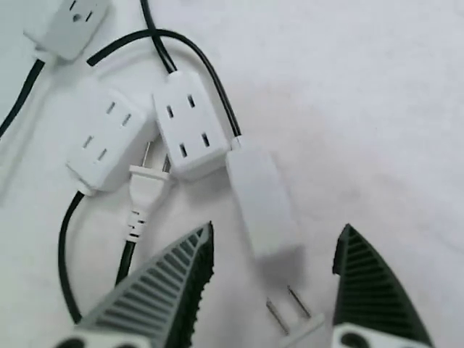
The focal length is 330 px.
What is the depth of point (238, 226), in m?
0.155
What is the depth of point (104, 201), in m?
0.174
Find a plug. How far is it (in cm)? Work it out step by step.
Location: (191, 128)
Endpoints: (167, 78), (207, 174)
Apparent size = √((207 − 167)² + (174 − 78)²) = 104 px
Actual size ≈ 4.7 cm
Distance from the camera = focal length × actual size ÷ apparent size = 330 × 4.7 ÷ 104 = 14.9 cm
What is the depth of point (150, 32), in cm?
17.0
